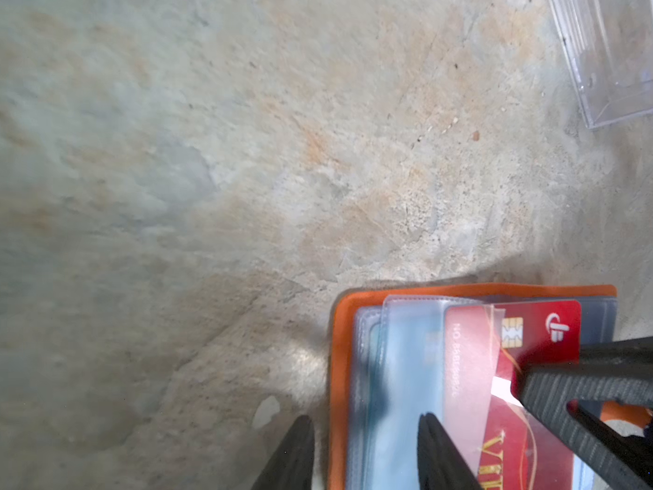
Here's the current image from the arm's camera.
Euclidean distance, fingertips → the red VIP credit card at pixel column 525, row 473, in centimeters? 8.1
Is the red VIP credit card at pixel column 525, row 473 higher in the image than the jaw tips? no
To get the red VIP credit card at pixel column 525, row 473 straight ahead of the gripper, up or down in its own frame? down
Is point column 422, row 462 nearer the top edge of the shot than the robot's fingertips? no
